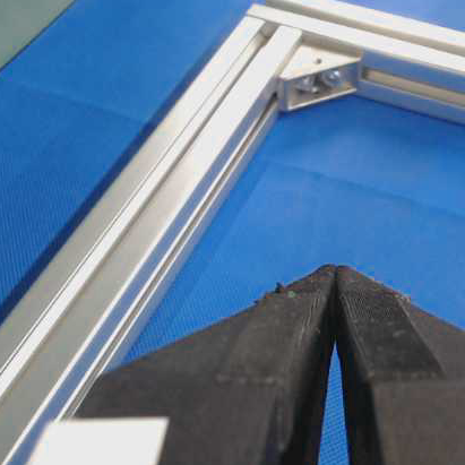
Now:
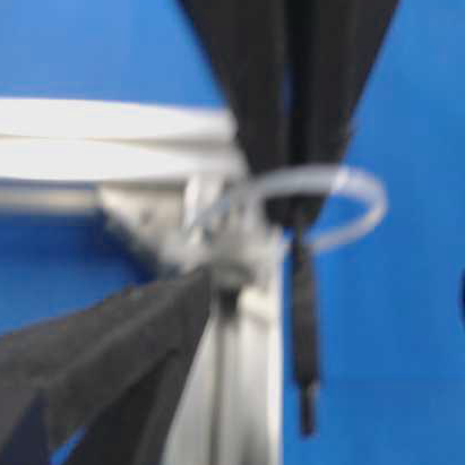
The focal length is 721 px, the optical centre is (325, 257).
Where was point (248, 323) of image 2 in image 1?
out of view
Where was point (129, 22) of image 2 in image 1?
out of view
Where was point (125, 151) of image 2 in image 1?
out of view
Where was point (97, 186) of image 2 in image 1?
out of view
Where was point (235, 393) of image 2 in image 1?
out of view
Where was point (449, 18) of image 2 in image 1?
out of view
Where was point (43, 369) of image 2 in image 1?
on the gripper
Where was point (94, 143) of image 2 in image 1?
out of view
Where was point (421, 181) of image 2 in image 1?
out of view
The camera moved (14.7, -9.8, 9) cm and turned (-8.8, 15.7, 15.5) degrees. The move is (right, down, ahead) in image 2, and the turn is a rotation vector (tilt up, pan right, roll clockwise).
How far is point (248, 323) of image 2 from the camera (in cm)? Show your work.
Match in image 1: out of view, so can't triangulate
Estimated depth ~ 20.5 cm
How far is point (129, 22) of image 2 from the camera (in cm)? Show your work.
Match in image 1: out of view, so can't triangulate
Estimated depth ~ 30.5 cm
